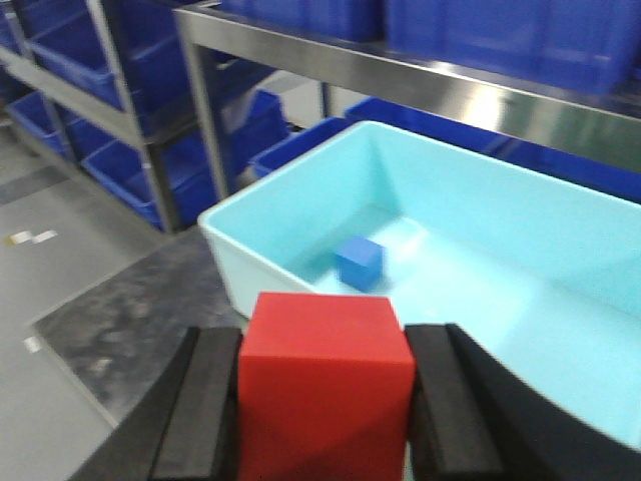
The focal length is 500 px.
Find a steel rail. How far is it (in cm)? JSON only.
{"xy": [401, 86], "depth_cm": 61.8}
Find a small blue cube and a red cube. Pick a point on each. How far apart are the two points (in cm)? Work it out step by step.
Small blue cube: at (360, 262), depth ≈ 45.4 cm
Red cube: at (325, 386), depth ≈ 9.4 cm
Offset in the image plane ≈ 3.6 cm
Depth offset = 45.4 - 9.4 = 36.0 cm
Total distance = √(offset in the image plane² + depth offset²) = √(3.6² + 36.0²) = 36.2 cm
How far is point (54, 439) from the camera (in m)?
1.158
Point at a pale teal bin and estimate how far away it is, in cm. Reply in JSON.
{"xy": [256, 266], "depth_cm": 38.0}
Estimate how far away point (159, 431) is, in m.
0.076
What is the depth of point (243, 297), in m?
0.446
